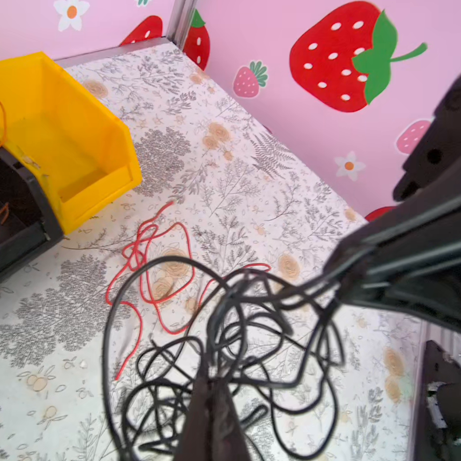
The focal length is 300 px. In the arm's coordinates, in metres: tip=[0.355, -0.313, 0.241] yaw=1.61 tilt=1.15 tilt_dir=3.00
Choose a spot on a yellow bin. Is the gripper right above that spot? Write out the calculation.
Yellow bin: pixel (69, 141)
Where the gripper would land: (114, 441)
Offset right in the picture ≈ -0.118 m
Offset up in the picture ≈ 0.313 m
Picture right, in the arm's axes = (cos(yaw), sin(yaw)) = (cos(1.61), sin(1.61)) = (-0.039, 0.999)
Picture up, in the arm's axes = (-sin(yaw), cos(yaw)) = (-0.999, -0.039)
Move = offset right × picture right + offset up × picture up = -0.118 × (-0.039, 0.999) + 0.313 × (-0.999, -0.039) = (-0.308, -0.130) m
Target = tip + move = (0.355, -0.313) + (-0.308, -0.130) = (0.047, -0.443) m
Distance to move = √((-0.308)² + (-0.130)²) = 0.334 m
Lined up (within 0.02 m)? 0.334 ≥ 0.02, so no
